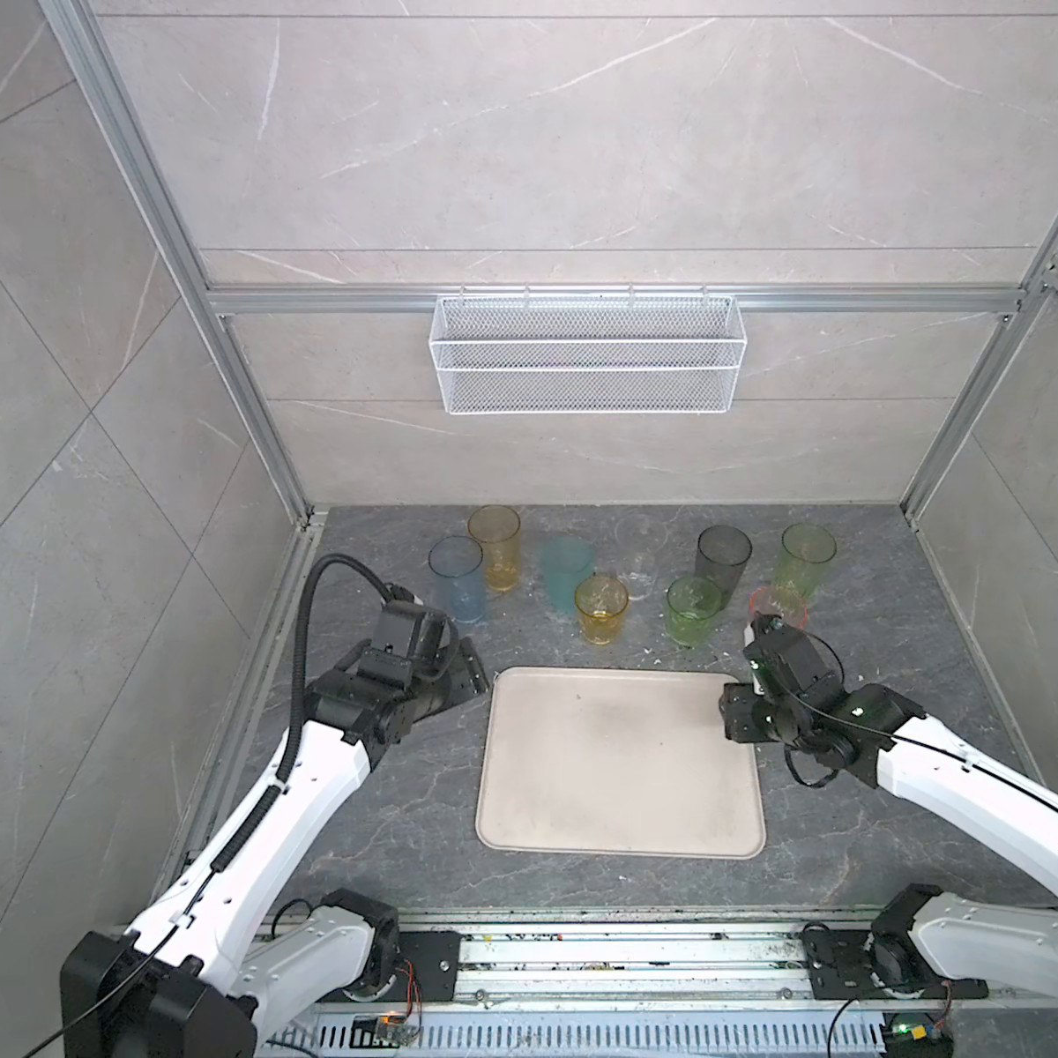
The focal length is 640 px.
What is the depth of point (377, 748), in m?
0.55
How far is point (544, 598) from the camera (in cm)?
109.5
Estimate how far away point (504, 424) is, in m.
1.13
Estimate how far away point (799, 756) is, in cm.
92.3
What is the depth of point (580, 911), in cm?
81.0
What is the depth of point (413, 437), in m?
1.14
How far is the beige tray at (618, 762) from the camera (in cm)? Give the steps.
True size ≈ 39.3 cm
Endpoints: (480, 762), (756, 762)
Size in the image = 756 − 480 = 276 px
Depth = focal length × true size ÷ size in the image = 640 × 39.3 ÷ 276 = 91.1 cm
